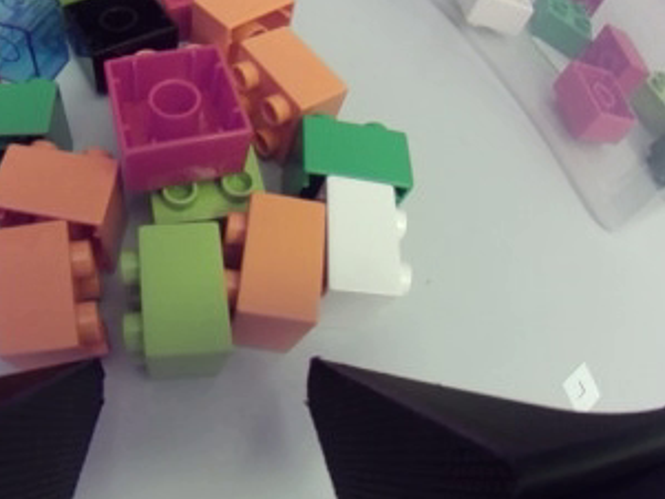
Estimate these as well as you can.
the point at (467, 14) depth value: 22 cm
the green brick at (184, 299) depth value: 11 cm
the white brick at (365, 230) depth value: 13 cm
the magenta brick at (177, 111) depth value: 12 cm
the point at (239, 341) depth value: 13 cm
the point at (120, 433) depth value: 12 cm
